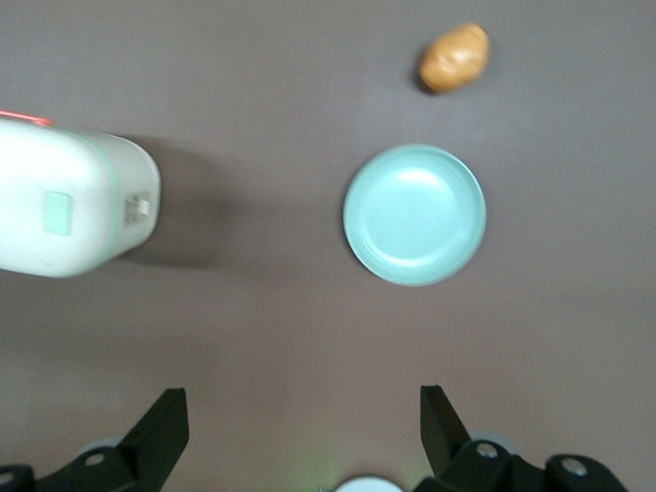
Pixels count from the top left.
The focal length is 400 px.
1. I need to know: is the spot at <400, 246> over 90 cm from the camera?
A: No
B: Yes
A
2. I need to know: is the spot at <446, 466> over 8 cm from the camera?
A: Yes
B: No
A
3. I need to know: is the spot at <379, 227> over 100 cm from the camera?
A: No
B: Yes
A
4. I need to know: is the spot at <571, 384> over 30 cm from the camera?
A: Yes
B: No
A
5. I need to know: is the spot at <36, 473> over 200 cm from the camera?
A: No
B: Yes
A
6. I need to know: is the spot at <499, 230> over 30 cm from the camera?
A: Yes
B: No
A
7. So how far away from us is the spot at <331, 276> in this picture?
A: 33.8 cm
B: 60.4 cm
B
